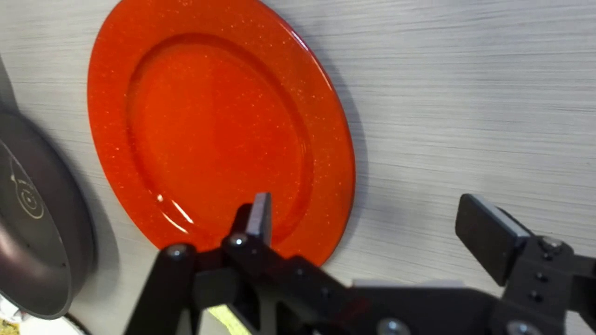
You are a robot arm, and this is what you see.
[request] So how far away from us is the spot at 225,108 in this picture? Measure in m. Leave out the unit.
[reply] 0.273
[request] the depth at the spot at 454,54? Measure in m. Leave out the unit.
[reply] 0.192
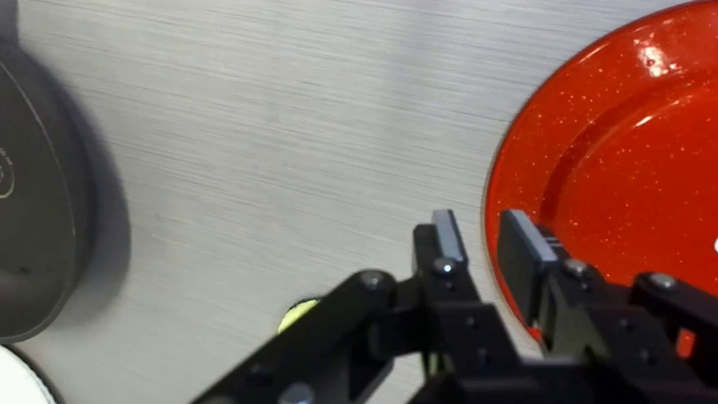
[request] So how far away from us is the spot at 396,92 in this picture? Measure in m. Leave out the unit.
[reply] 0.324
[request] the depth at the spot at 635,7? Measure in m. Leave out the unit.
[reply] 0.260
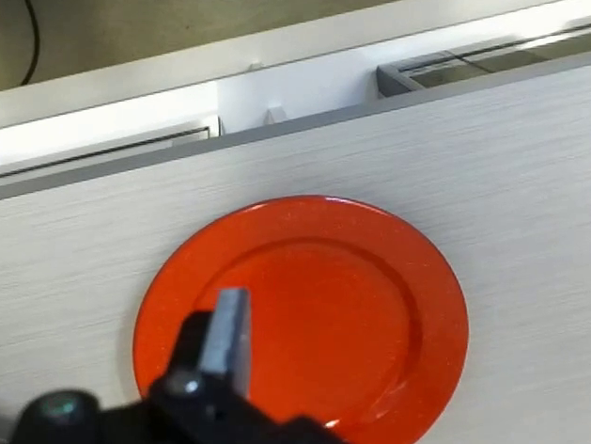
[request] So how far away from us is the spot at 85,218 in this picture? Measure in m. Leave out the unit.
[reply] 0.502
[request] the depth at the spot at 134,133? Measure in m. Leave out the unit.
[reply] 0.931
